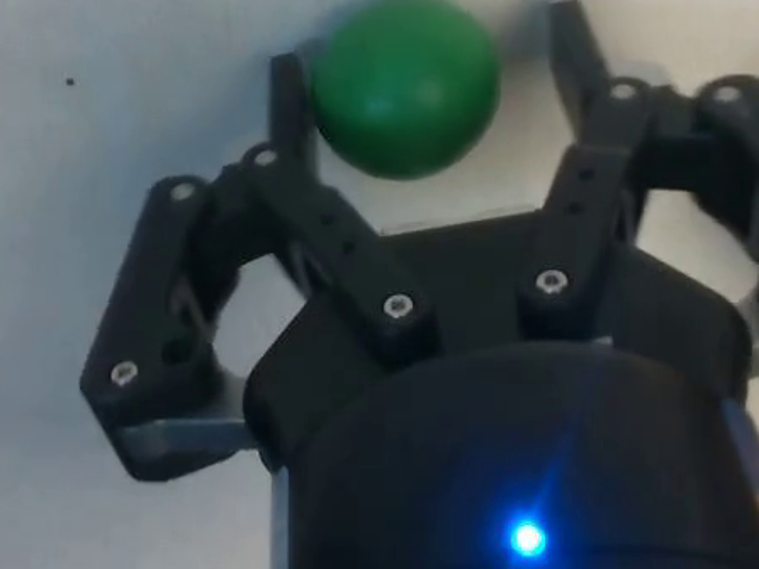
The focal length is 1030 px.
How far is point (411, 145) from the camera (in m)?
0.231
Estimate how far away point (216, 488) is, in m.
0.400
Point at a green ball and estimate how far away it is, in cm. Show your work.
Location: (406, 84)
Edge pixels: (332, 148), (481, 22)
Span in pixels = √((481 − 332)² + (148 − 22)²) = 195 px
True span ≈ 4.4 cm
Distance from the camera = focal length × true span ÷ span in pixels = 1030 × 4.4 ÷ 195 = 23.2 cm
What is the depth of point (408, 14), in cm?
23.0
